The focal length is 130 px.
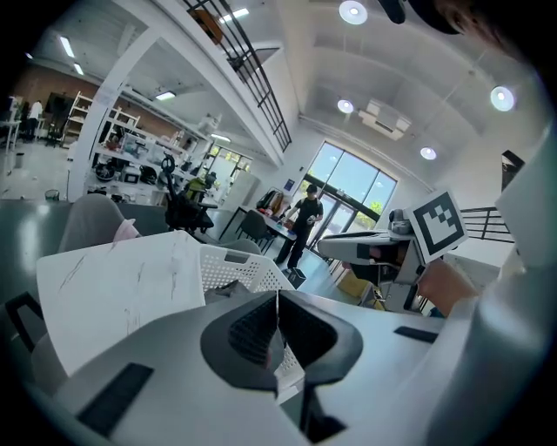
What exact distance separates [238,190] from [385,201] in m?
6.047

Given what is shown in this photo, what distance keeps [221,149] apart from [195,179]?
17.771 ft

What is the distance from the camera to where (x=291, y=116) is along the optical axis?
4.168 metres

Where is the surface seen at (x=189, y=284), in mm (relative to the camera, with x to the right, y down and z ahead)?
(-326, 222, 406)

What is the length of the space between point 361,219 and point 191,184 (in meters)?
5.403

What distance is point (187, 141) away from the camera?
77.70 inches

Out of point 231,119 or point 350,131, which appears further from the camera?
point 350,131

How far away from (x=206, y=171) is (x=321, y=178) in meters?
5.716

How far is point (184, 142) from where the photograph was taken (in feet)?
6.352

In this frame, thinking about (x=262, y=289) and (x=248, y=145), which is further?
(x=248, y=145)

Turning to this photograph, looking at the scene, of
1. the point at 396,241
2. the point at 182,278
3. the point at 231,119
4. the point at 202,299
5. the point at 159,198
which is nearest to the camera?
the point at 396,241

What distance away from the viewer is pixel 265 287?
43.5cm

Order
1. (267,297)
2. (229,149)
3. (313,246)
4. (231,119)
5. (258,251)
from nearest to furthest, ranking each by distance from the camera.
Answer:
(267,297) → (258,251) → (231,119) → (313,246) → (229,149)

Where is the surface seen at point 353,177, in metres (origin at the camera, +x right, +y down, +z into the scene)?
(2.988, -1.852, 4.652)

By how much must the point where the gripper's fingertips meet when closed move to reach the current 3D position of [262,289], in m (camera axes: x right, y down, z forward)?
(-0.065, 0.182, 0.332)

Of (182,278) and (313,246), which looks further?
(313,246)

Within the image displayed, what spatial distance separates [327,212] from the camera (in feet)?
16.168

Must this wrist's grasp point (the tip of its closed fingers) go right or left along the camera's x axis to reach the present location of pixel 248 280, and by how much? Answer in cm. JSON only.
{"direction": "left", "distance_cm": 11.7}

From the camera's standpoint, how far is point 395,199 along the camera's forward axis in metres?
4.152

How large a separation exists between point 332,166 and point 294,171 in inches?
60.14

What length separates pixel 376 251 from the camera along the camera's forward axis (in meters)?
0.139

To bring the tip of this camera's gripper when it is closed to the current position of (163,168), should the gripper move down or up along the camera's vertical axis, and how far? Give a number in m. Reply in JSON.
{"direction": "up", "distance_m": 0.649}

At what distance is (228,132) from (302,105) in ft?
10.075

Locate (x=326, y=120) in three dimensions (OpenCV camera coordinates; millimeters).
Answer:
(1902, -4058, 4226)

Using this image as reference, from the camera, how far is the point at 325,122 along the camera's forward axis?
4252 millimetres

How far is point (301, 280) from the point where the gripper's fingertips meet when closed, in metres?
2.164

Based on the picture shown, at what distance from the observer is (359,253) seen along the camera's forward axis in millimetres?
147
